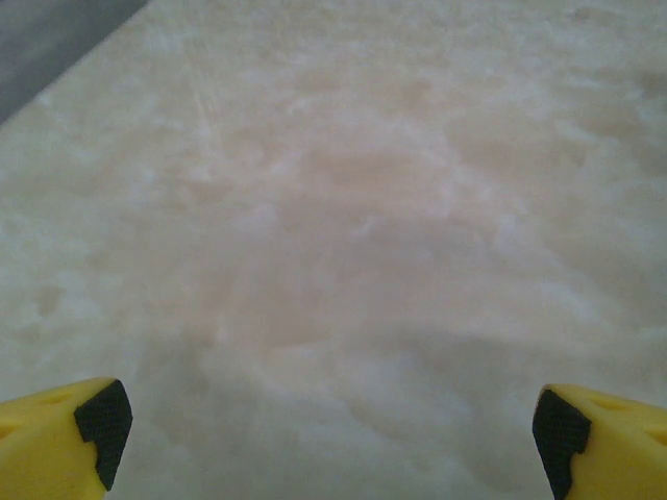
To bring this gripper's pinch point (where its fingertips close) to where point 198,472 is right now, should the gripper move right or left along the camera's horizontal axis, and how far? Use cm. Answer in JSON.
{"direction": "left", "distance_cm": 4.0}

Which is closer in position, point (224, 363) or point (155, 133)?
point (224, 363)

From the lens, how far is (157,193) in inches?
7.99

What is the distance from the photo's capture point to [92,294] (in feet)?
0.545

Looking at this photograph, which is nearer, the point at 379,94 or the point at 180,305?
the point at 180,305

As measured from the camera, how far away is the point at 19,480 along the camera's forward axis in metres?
0.064

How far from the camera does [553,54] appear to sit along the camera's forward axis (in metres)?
0.278

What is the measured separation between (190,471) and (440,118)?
0.694 feet

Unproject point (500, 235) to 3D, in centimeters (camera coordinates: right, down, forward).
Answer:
(7.6, -0.8, 17.9)

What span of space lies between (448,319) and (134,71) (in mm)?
265

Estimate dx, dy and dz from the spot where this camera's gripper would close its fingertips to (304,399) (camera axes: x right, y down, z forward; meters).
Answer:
(-0.008, 0.015, 0.044)

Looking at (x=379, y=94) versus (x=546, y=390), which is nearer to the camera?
(x=546, y=390)

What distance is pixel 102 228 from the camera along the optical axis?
0.189 metres

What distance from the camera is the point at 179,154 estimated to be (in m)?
0.221

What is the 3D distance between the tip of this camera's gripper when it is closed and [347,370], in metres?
0.051

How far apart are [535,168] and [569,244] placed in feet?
0.163

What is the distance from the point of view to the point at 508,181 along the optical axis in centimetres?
20.0

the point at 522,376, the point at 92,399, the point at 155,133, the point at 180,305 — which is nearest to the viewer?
the point at 92,399

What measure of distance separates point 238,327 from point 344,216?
2.77 inches

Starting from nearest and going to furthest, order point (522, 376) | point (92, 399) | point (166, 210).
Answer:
1. point (92, 399)
2. point (522, 376)
3. point (166, 210)

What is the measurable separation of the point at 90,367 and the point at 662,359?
0.666 feet

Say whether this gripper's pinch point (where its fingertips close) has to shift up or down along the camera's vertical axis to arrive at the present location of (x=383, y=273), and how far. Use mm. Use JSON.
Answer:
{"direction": "up", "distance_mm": 26}

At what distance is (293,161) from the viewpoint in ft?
0.704

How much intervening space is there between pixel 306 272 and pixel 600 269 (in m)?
0.120

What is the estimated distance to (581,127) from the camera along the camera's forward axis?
0.742ft

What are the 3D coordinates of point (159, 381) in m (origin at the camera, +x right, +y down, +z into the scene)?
(-0.058, 0.045, 0.143)

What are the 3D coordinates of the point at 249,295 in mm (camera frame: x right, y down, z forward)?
(-31, 17, 164)
